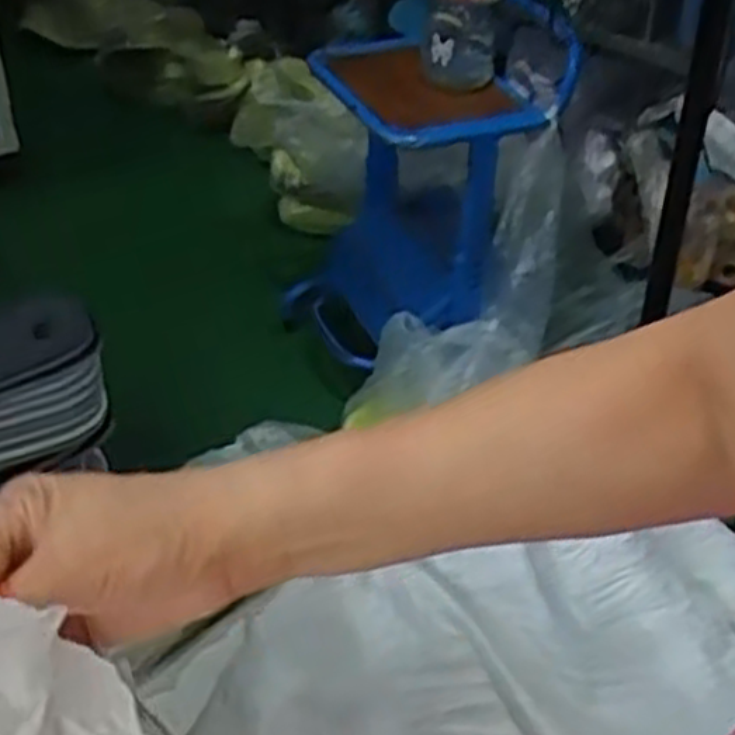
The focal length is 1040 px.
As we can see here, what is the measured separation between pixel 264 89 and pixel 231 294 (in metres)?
0.544

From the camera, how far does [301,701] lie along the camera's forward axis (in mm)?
883

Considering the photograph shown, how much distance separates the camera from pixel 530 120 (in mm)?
1498

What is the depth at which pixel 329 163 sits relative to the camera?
1857 millimetres

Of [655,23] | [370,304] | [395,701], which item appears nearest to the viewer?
[395,701]

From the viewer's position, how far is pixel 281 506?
39.5 centimetres

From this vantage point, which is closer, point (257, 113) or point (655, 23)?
point (655, 23)

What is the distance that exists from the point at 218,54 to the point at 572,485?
214.6cm

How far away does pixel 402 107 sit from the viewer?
1.467 metres

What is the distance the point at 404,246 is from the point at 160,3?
1.040 metres

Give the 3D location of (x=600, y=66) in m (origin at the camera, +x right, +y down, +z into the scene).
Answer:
(0.447, -0.578, 1.936)

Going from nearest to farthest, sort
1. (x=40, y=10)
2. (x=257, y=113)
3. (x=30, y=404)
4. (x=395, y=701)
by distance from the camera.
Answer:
1. (x=30, y=404)
2. (x=395, y=701)
3. (x=257, y=113)
4. (x=40, y=10)

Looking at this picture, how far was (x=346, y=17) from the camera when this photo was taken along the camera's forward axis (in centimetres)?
221.2

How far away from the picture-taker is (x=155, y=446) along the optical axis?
1.877 metres

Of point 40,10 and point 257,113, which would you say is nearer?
point 257,113

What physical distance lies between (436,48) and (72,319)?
3.498ft

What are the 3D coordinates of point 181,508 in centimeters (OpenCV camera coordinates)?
(-6.7, 5.1, 38.9)

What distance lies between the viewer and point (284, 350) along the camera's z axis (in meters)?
1.920

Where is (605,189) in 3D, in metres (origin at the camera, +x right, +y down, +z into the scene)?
(0.438, -0.329, 1.873)

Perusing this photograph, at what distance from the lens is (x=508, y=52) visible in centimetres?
191.6

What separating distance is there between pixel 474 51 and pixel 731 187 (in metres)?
0.549

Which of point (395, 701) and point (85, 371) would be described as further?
point (395, 701)

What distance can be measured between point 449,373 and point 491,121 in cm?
38.2
